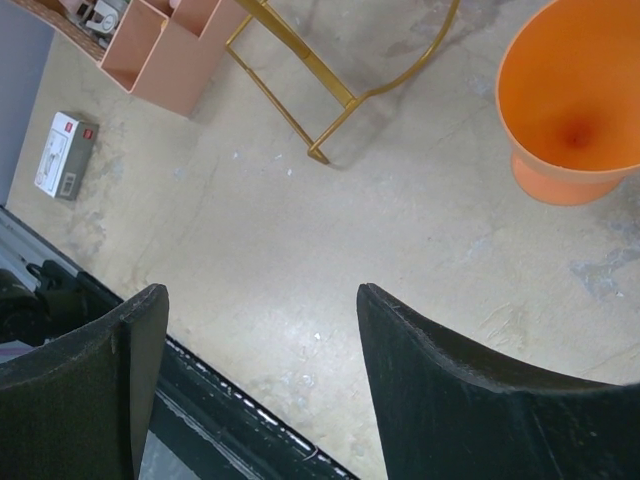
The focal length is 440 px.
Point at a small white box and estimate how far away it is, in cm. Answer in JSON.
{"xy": [72, 135], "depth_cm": 57.4}
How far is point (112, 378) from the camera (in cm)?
9.6
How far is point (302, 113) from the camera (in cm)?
43.8
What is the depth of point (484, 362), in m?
0.081
